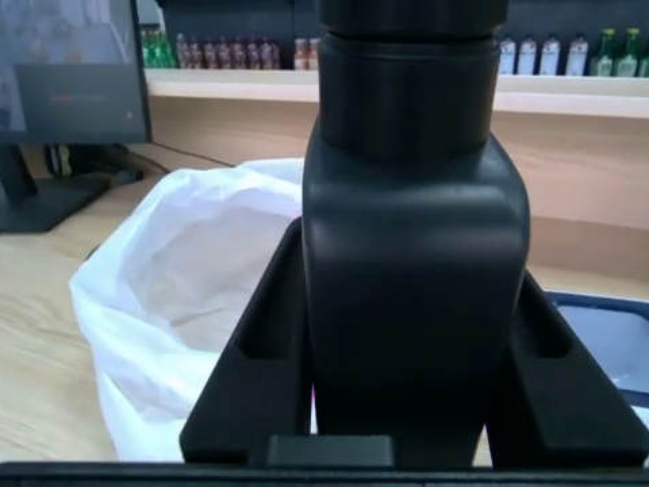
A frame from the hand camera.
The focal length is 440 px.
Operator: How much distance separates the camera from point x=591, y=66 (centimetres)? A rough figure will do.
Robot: 159
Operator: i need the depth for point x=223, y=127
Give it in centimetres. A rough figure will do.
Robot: 70
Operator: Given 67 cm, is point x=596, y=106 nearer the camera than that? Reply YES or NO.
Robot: YES
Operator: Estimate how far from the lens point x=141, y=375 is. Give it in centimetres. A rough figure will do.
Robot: 30
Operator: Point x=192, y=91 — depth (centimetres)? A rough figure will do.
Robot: 59
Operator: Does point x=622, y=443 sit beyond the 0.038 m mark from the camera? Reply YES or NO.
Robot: YES
